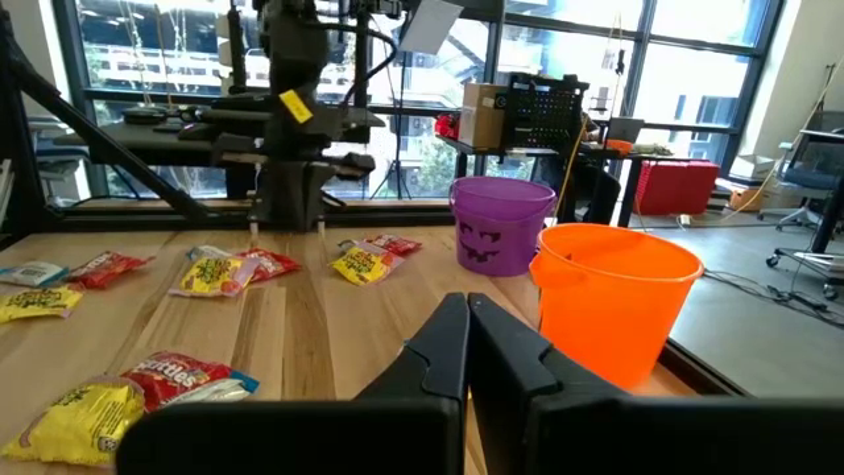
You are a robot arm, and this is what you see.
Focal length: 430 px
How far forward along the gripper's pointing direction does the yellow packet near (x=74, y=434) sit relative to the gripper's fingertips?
~11.3 cm
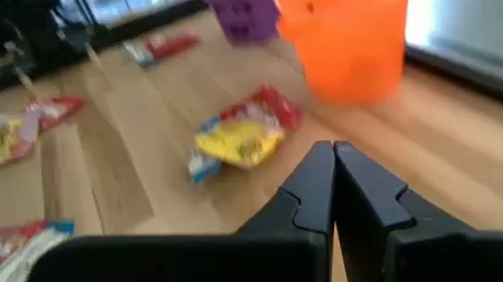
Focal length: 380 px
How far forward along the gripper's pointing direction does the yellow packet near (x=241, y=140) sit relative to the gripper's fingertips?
~22.1 cm
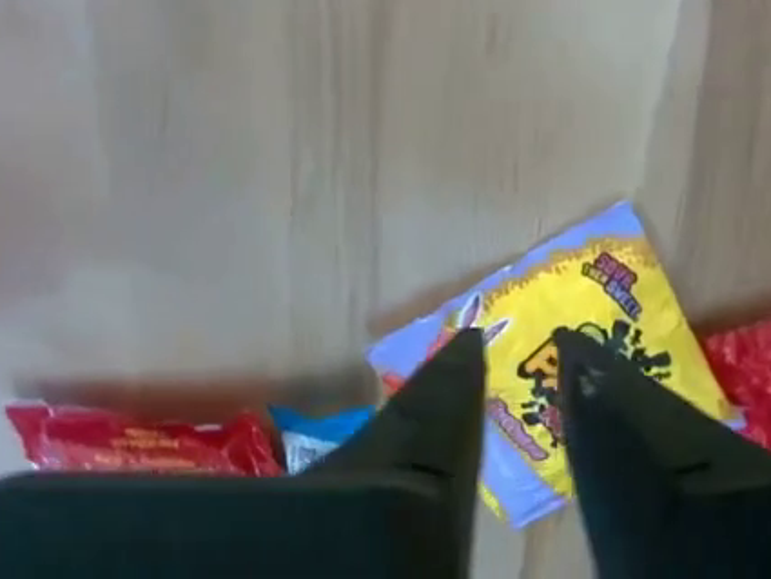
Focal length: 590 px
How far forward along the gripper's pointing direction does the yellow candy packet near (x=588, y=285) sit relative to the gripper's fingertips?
~4.5 cm
